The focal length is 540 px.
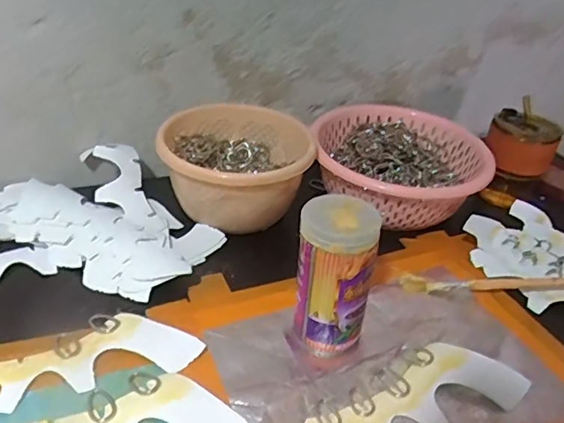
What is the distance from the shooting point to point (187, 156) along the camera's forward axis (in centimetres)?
60.2

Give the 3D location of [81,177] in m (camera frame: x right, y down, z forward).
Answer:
(-0.249, -0.042, 0.666)

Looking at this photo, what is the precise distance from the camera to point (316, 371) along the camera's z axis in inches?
18.43

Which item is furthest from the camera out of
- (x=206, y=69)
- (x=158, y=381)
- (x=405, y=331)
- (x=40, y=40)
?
(x=206, y=69)

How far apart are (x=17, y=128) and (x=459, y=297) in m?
0.518

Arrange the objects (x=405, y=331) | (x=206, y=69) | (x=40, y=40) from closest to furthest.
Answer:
(x=405, y=331), (x=40, y=40), (x=206, y=69)

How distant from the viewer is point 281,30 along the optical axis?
2.130 ft

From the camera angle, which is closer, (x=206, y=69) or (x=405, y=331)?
(x=405, y=331)

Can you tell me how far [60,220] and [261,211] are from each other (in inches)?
8.32

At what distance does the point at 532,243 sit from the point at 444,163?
144 millimetres

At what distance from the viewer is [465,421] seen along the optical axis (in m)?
0.439

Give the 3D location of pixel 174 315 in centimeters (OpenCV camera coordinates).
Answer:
(-10.1, 9.7, 50.4)

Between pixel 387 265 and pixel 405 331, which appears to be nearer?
pixel 405 331

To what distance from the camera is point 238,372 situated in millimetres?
460

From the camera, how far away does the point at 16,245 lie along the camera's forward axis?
21.94 inches

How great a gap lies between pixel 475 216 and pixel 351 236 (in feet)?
0.707

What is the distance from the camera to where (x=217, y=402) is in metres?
0.425

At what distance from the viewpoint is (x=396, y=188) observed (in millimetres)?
575

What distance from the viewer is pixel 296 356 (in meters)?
0.482

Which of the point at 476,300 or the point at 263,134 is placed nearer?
the point at 476,300

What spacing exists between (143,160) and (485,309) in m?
0.433

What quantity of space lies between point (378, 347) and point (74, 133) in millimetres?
422

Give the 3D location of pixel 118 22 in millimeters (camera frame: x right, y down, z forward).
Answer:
(-177, -205, 581)
